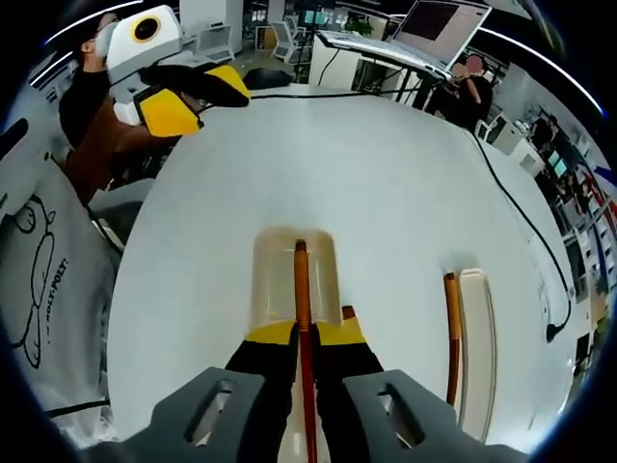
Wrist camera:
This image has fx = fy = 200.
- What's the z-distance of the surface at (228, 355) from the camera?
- It's roughly 10.7 centimetres from the lens.
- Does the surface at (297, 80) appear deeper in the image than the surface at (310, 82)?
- Yes.
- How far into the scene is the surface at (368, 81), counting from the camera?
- Somewhere near 175.6 centimetres.
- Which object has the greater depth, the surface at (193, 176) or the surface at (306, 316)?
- It's the surface at (193, 176).
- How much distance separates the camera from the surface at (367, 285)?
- I'd say 14.3 centimetres.
